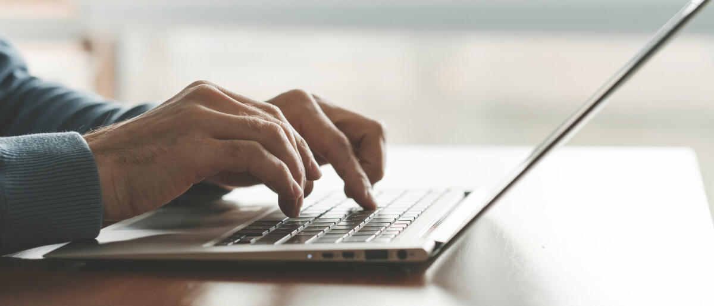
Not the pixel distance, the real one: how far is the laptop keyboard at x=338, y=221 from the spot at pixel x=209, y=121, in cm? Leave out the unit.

12.6

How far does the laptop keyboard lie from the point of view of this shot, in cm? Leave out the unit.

82.5

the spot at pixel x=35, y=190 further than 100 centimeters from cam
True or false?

false

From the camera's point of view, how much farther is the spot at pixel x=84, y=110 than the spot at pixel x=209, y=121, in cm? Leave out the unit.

28.3

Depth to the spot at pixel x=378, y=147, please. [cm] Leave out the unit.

101.3

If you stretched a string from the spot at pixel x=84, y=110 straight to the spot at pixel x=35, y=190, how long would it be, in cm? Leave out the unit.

34.2

